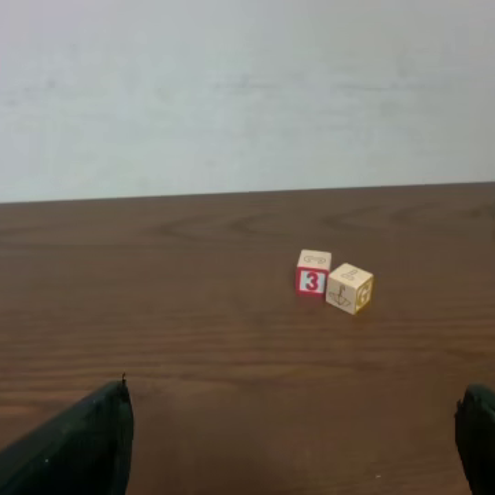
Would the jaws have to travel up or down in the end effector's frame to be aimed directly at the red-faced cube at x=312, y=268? Down
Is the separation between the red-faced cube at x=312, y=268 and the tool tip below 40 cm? Yes
